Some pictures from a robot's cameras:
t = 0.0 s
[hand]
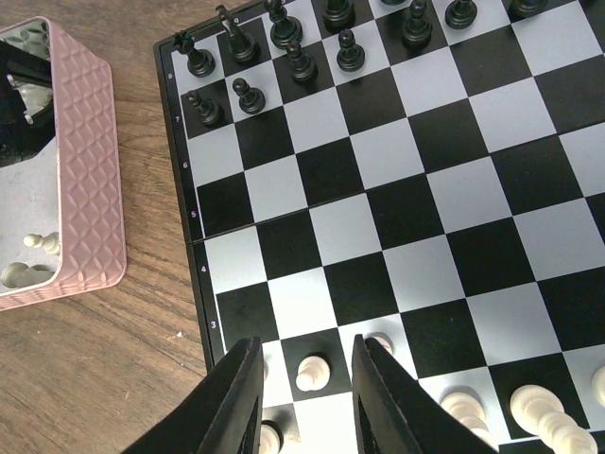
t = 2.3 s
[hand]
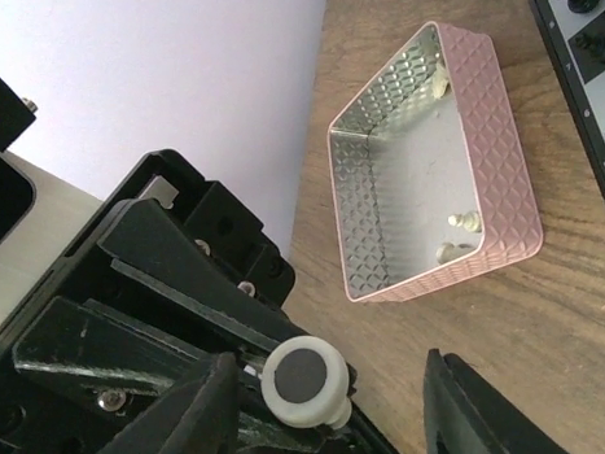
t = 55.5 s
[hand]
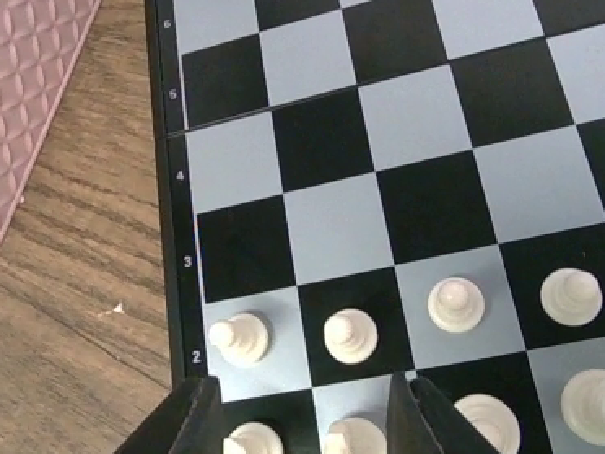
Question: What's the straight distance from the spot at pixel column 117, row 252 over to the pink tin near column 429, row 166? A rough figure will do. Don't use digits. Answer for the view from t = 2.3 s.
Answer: Thirty-two centimetres.

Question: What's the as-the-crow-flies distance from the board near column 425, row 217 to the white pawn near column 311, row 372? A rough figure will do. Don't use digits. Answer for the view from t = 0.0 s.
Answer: Nine centimetres.

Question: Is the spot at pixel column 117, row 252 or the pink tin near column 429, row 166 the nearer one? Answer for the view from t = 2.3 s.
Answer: The spot at pixel column 117, row 252.

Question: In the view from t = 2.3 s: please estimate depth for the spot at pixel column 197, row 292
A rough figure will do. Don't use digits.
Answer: Twelve centimetres.

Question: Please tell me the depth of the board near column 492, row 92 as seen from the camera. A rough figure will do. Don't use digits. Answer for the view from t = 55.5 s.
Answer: Twenty centimetres.

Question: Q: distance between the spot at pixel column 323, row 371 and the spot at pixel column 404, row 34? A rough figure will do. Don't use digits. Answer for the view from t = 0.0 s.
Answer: Eighteen centimetres.

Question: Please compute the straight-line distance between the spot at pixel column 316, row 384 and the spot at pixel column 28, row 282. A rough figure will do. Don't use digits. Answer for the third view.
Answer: Thirteen centimetres.

